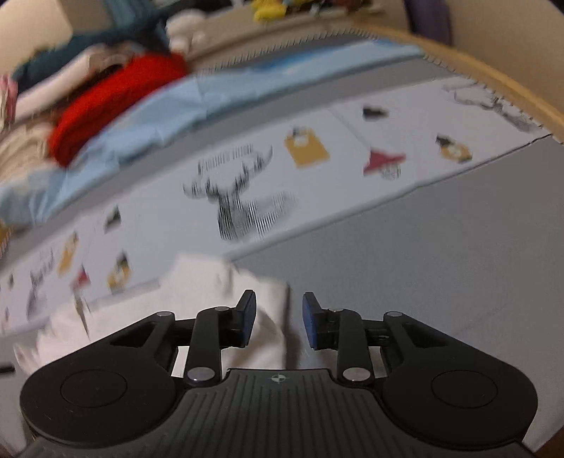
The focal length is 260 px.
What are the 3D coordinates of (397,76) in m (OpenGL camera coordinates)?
(0.321, 0.434, -0.575)

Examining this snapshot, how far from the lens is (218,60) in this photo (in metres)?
1.06

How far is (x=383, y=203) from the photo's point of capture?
1.113 ft

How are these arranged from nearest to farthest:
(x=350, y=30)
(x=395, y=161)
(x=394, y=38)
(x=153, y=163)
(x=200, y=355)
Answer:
1. (x=200, y=355)
2. (x=395, y=161)
3. (x=153, y=163)
4. (x=394, y=38)
5. (x=350, y=30)

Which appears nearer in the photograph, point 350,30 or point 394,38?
point 394,38

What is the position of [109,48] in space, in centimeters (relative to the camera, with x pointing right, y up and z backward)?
(-65.2, 71.8, -65.4)

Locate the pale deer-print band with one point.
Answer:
(247, 204)

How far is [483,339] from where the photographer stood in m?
0.19

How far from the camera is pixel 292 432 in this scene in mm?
40

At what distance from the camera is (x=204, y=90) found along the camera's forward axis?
64.0 centimetres

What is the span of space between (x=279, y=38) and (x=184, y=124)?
0.79 metres

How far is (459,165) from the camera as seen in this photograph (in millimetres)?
339

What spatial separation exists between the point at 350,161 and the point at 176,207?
1.058 ft

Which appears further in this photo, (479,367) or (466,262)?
(466,262)

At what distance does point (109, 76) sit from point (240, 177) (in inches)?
28.91

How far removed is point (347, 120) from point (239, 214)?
0.967 feet

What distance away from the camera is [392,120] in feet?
1.49

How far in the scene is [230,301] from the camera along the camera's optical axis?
1.019ft
